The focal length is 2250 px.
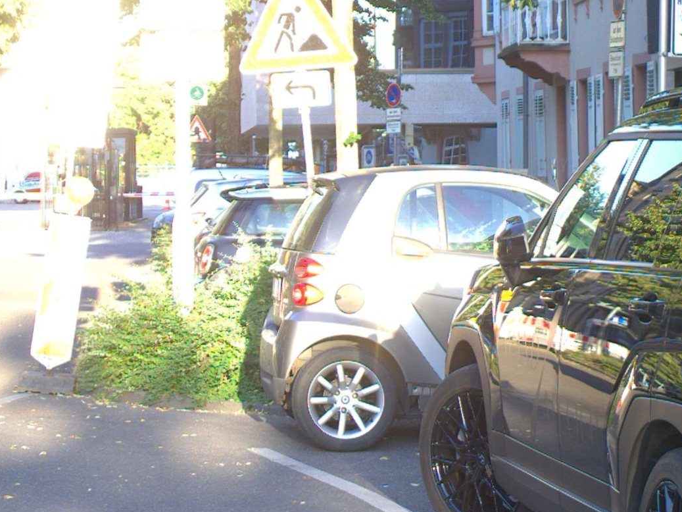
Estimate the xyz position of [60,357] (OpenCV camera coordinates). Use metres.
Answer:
(-2.45, 0.88, 19.74)

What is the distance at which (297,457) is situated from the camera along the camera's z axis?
12084mm

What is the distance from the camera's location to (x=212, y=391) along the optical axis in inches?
589

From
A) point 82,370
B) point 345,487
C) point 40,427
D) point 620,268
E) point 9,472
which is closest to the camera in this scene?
point 620,268

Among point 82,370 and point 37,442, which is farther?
point 82,370

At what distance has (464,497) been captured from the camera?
8.97 metres

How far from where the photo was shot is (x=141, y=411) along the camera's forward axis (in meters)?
14.7

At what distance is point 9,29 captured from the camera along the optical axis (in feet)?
236

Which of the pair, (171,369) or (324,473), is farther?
(171,369)

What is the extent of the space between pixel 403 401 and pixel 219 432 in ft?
4.91

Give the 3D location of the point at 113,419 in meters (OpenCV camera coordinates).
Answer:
(-1.42, 1.01, 14.05)

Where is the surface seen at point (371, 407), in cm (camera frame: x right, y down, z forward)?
(17, 82, 1222)

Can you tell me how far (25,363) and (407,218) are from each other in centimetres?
720

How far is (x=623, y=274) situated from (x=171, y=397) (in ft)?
26.8

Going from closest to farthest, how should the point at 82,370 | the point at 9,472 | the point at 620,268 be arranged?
1. the point at 620,268
2. the point at 9,472
3. the point at 82,370

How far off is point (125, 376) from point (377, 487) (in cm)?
519

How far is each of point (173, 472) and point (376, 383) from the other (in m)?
1.30

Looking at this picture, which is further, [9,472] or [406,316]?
[406,316]

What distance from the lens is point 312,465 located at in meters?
11.9

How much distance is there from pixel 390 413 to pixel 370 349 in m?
0.46

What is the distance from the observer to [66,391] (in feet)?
52.8

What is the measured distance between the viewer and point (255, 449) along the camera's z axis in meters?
12.5

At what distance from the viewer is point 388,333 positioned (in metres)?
12.2
